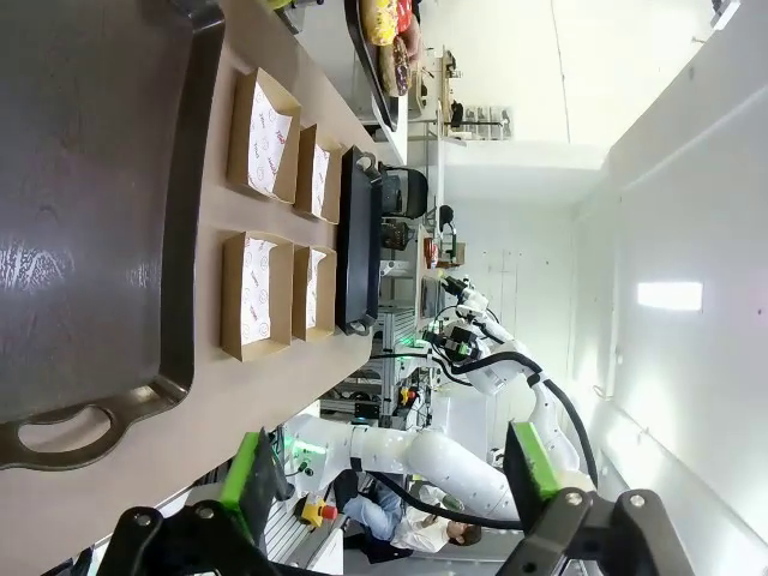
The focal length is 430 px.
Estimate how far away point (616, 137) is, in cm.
390.5
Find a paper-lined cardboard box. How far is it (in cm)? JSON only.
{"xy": [238, 342], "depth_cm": 44.7}
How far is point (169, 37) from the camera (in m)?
0.32
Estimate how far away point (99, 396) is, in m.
0.28
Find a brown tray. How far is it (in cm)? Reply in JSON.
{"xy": [108, 89], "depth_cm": 26.0}
